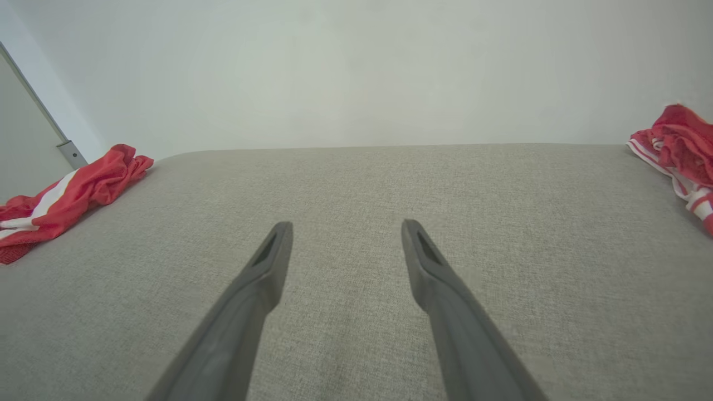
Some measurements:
**Find any garment. Give the pixel, then the depth in centimetres. (Use 'can't see it' if it's out of view.)**
x=62, y=195, 37.0 cm

**how far the point at x=480, y=59 from the point at x=333, y=145
Answer in centimetres.**
32.2

